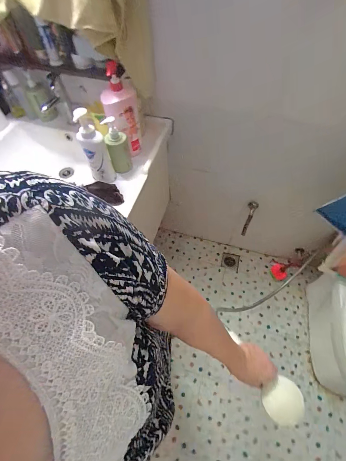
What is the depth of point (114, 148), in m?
0.75
